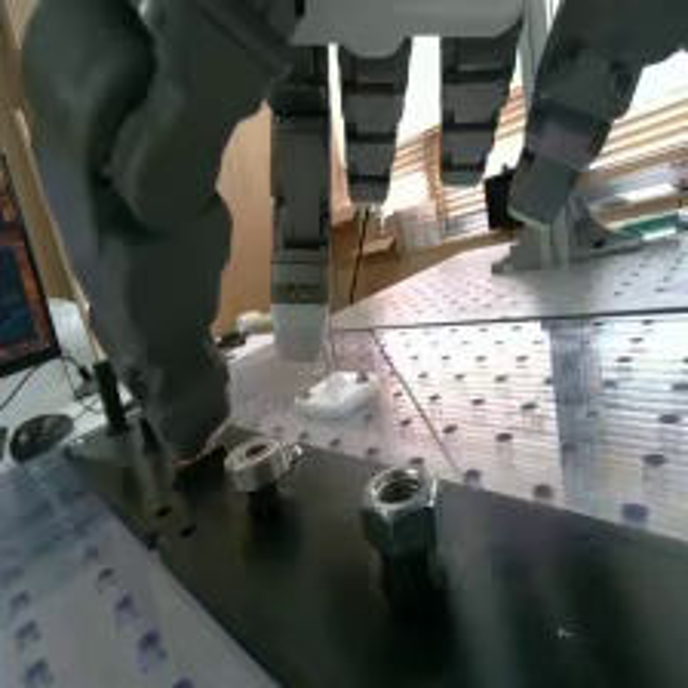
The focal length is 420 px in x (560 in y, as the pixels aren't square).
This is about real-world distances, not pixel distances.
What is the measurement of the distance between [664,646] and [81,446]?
0.33 meters

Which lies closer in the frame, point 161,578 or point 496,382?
point 161,578

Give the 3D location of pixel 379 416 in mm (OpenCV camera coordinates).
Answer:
(16, 29, 218)

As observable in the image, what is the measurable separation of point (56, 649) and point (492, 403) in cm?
17.6

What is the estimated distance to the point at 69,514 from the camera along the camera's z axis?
0.22m

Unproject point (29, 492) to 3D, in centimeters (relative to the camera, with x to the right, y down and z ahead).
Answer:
(-20.3, 7.2, 26.6)

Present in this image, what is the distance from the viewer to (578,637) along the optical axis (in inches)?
3.21

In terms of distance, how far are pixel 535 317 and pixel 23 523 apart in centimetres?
32.5

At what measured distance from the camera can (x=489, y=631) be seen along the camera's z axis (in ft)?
0.29

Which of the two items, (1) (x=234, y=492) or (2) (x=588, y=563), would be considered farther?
(1) (x=234, y=492)

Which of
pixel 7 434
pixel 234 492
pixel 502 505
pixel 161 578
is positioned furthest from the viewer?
pixel 7 434

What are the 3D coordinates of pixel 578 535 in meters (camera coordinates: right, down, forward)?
(0.058, 0.036, 0.104)

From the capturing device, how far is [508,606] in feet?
0.30

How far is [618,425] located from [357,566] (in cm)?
10.3

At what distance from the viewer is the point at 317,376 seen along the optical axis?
31.6 cm

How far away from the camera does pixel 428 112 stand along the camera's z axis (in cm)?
284.7

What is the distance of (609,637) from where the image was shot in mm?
80

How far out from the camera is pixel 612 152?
6.426 ft

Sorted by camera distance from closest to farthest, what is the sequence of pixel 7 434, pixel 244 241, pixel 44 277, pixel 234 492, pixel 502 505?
1. pixel 502 505
2. pixel 234 492
3. pixel 7 434
4. pixel 44 277
5. pixel 244 241

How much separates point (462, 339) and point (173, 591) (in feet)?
0.71

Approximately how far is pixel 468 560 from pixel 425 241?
9.687 feet

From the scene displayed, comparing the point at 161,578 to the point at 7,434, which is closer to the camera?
the point at 161,578

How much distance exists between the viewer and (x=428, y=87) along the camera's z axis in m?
2.81
